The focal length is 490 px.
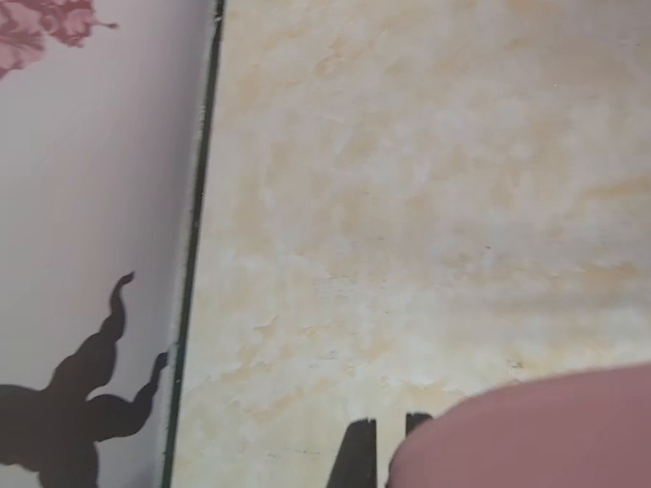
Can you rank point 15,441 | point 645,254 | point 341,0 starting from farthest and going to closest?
point 341,0 → point 15,441 → point 645,254

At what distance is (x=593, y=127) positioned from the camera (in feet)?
1.035

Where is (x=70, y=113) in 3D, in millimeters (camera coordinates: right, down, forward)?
(-227, -114, 460)

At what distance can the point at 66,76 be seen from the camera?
0.458 metres

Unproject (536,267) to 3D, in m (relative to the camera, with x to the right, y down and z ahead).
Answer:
(0.146, 0.014, 0.322)

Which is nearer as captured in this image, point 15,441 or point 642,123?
point 642,123

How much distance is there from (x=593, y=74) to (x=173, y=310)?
45.3 cm

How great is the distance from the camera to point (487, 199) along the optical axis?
0.347 metres

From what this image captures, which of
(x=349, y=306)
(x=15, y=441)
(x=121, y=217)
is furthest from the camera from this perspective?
(x=121, y=217)

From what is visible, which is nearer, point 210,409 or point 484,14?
point 484,14

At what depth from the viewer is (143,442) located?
51.3 cm

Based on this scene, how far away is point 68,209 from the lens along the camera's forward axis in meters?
0.459

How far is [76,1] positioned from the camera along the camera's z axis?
466mm

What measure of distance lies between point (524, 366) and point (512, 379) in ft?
0.038

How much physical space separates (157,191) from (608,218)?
43.3 cm

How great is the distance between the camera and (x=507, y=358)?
0.324 metres

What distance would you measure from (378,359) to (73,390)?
267mm

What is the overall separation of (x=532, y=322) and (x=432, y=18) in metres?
0.250

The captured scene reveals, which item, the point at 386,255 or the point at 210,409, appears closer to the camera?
the point at 386,255

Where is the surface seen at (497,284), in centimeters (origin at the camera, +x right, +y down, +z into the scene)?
(12.2, 2.5, 33.4)

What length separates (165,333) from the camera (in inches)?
21.25

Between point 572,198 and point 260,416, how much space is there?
0.936 ft

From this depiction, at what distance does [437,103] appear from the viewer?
38.1cm
